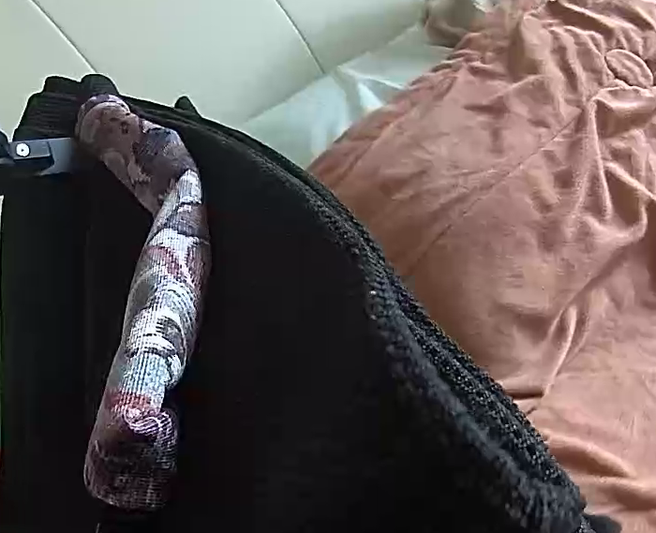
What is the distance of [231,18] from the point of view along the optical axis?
68.3cm

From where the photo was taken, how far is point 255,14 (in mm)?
703

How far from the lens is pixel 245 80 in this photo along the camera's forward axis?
696 mm

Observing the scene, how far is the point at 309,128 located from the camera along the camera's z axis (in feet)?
1.828

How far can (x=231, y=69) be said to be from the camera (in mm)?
685

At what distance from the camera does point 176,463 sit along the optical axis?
0.095 meters

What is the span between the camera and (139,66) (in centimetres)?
61.7

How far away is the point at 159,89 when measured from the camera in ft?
2.070
